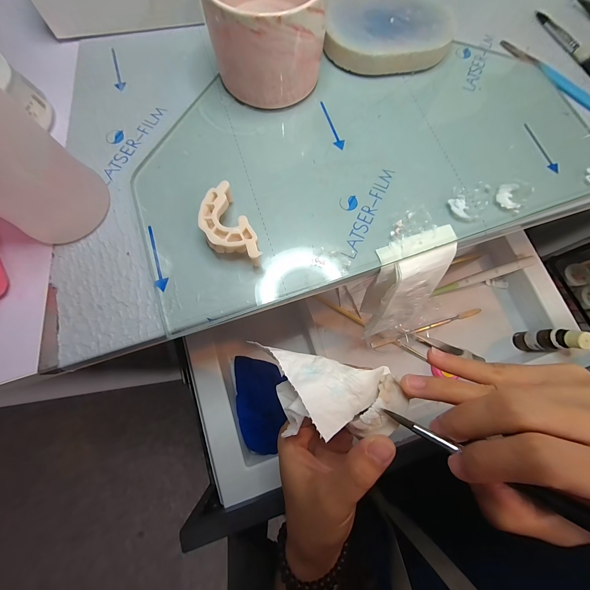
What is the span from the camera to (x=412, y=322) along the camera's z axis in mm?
348

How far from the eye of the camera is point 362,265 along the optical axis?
0.578 ft

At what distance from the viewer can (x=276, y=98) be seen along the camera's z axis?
0.196m

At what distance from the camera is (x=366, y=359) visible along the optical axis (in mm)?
337

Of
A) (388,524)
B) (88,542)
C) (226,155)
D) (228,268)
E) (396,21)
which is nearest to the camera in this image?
(228,268)

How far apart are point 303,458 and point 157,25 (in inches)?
14.59

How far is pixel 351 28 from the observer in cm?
21.1

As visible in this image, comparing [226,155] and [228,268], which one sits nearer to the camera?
[228,268]

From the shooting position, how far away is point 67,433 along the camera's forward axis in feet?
3.013

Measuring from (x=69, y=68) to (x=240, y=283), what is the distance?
250mm

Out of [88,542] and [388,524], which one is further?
[88,542]

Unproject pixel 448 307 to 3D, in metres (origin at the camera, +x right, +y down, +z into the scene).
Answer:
(0.204, 0.016, 0.348)

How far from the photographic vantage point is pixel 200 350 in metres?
0.295

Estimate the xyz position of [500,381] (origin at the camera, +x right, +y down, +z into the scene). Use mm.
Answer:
(117, 49, 149)

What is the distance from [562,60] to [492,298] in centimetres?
25.0

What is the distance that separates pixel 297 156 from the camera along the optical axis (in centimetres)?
19.8

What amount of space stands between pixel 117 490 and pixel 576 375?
1232 mm

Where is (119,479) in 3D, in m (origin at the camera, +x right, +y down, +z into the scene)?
(-0.597, 0.629, 0.893)

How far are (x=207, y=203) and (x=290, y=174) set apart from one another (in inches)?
2.65

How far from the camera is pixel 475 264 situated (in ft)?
1.220

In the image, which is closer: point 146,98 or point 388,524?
point 146,98

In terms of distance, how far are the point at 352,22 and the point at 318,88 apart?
6.0 cm

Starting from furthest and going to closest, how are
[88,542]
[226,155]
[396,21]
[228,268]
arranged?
[88,542], [396,21], [226,155], [228,268]
